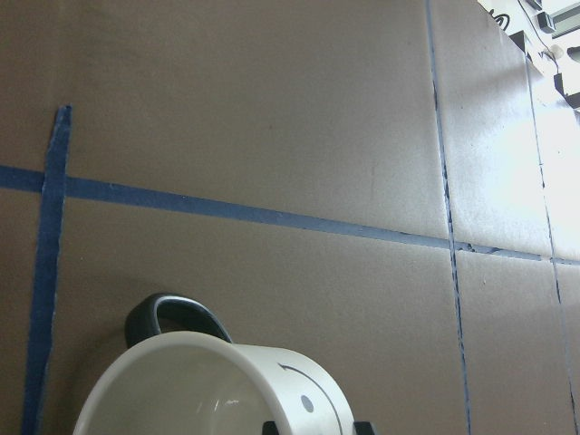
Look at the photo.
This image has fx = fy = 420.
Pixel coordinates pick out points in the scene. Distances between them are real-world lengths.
The distance from the spot at pixel 29,255 to the spot at pixel 58,225 is 1.8 centimetres.
The spot at pixel 254,379 lies at roughly 14.3 centimetres from the camera.
The spot at pixel 35,93 has a depth from the camera of 19.5 centimetres.
The distance from the camera to the spot at pixel 459,412 is 45.0 centimetres.
